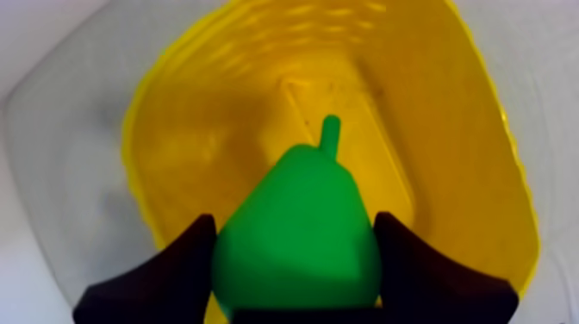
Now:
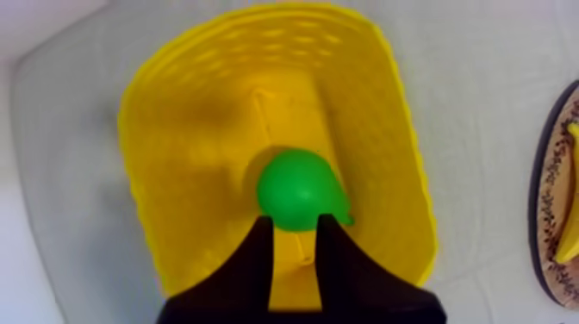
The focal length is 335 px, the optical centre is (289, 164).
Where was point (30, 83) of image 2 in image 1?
[24, 118]
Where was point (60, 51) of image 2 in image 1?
[49, 76]
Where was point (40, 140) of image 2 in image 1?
[48, 179]
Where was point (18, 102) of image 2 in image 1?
[16, 142]
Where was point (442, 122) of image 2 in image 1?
[498, 86]
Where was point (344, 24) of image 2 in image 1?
out of view
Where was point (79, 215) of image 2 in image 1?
[107, 254]
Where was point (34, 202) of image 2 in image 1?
[55, 247]
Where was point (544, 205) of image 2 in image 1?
out of view
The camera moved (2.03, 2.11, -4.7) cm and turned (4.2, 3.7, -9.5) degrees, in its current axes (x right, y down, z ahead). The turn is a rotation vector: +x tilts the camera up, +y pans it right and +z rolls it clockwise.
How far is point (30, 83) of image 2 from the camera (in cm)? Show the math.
Match in image 1: (24, 118)
Lens distortion: too large to triangulate
Depth ≈ 32.0 cm
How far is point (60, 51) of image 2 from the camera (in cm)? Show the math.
Match in image 1: (49, 76)
Lens distortion: too large to triangulate
Depth ≈ 31.5 cm
